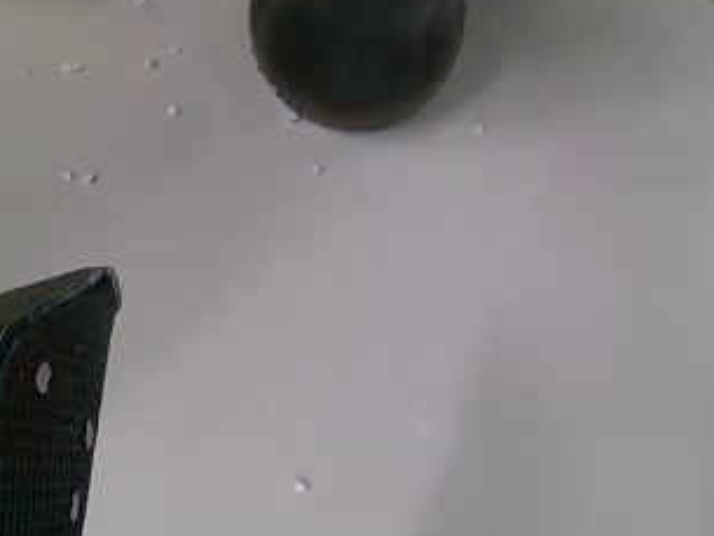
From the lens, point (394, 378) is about 230 millimeters away.
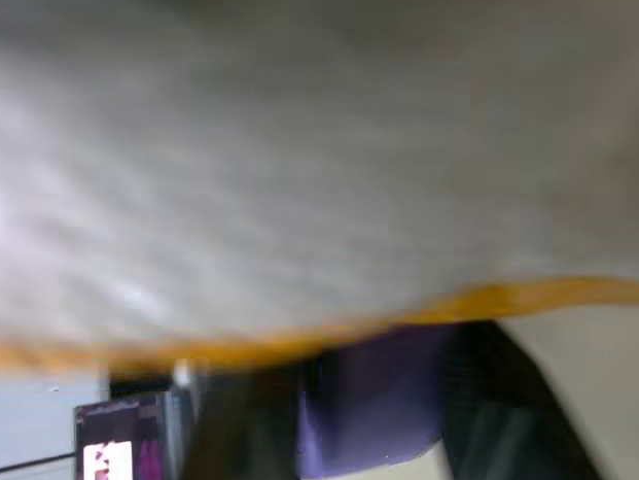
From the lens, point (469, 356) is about 67 millimeters away.
